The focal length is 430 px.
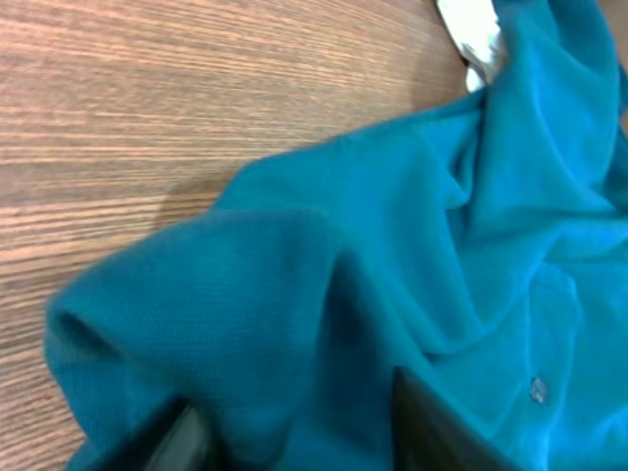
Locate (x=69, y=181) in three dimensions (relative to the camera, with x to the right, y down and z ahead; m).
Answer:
(-0.080, -0.018, 0.137)

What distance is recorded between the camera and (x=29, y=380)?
0.378 feet

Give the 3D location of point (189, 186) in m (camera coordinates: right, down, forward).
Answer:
(-0.048, -0.019, 0.162)

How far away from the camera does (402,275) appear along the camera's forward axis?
0.185 meters

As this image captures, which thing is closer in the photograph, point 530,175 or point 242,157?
point 242,157

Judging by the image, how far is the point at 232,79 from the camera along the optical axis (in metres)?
0.191

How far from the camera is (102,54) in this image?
15.8 cm

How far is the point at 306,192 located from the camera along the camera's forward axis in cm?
17.3

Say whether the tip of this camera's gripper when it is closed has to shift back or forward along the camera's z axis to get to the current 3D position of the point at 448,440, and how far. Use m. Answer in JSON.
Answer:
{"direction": "back", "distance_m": 0.033}

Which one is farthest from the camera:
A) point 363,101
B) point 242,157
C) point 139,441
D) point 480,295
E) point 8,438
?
point 363,101

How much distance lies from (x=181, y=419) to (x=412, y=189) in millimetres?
157

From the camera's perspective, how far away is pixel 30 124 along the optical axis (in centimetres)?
13.5

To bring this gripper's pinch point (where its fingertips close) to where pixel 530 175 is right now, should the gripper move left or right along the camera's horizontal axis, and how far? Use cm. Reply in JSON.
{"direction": "right", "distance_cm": 13.0}

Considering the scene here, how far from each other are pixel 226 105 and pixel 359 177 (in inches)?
2.59

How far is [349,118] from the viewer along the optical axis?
0.231m

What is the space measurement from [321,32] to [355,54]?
0.025 meters

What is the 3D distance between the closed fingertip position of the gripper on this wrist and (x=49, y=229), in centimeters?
9.4

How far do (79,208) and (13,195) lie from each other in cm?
1.8

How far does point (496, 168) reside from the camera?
24.3 cm

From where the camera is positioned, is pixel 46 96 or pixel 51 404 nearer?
pixel 51 404

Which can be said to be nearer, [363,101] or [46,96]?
[46,96]

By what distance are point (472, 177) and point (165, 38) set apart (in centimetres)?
17.2

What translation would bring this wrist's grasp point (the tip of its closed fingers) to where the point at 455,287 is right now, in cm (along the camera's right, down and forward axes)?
(6.6, -1.1, 9.6)

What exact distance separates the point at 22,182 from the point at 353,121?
6.25 inches

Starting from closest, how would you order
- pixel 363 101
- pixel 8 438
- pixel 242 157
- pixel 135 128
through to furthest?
pixel 8 438 < pixel 135 128 < pixel 242 157 < pixel 363 101

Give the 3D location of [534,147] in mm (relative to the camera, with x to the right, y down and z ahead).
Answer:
(130, -52, 252)

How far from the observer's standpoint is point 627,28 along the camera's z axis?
62.8 centimetres
